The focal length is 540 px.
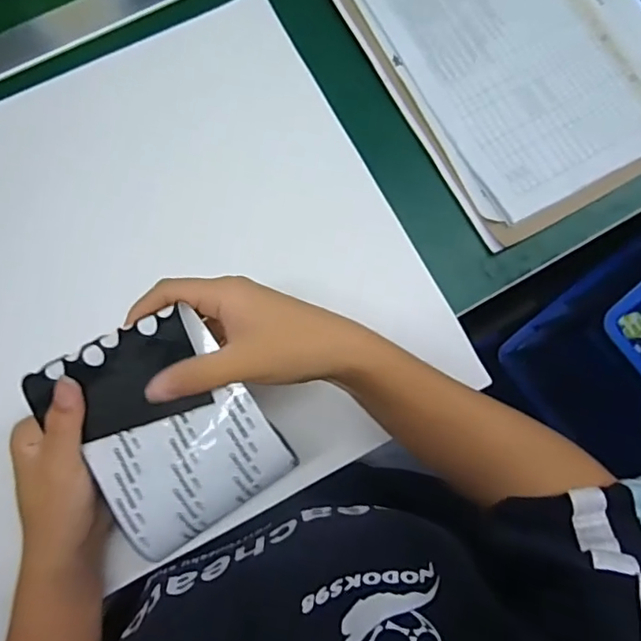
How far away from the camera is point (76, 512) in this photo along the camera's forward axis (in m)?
0.304

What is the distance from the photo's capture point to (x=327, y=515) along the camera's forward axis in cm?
35.3

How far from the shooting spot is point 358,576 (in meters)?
0.267

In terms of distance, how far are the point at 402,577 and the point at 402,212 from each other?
0.871 ft

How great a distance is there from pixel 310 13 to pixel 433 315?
272 millimetres

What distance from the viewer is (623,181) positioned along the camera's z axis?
0.447m

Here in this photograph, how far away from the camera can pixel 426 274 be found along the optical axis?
0.421 m

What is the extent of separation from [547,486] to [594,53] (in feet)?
1.175

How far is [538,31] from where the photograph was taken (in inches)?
17.97

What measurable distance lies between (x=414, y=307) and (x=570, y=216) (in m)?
0.147

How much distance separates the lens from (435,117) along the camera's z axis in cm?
43.8

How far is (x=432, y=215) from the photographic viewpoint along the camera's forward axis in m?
0.429

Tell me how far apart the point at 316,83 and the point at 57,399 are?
12.35 inches

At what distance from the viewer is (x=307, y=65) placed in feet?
1.433

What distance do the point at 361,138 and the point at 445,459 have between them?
0.840ft

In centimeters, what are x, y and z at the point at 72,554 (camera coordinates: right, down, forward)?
(-14.5, 13.5, 31.0)

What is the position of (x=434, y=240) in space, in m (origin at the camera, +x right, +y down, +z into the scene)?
(0.089, -0.064, 0.428)

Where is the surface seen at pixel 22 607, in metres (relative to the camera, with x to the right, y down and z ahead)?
(-0.174, 0.166, 0.311)
